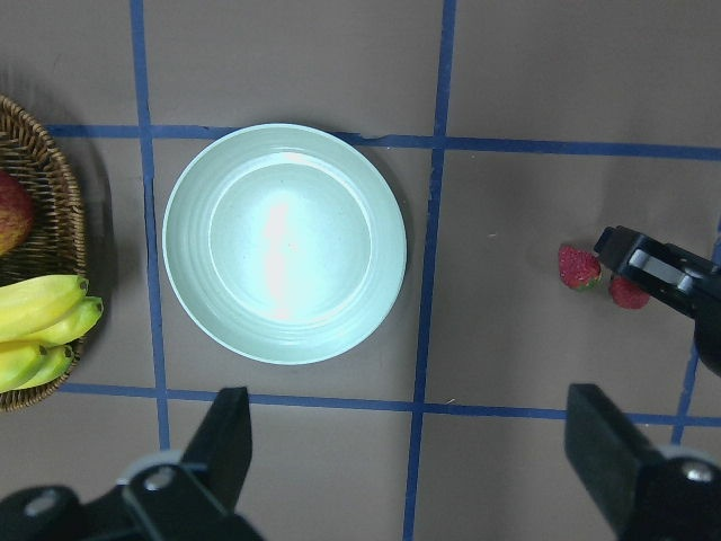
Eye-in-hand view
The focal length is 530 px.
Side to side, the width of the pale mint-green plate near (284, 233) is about 19.2 centimetres.
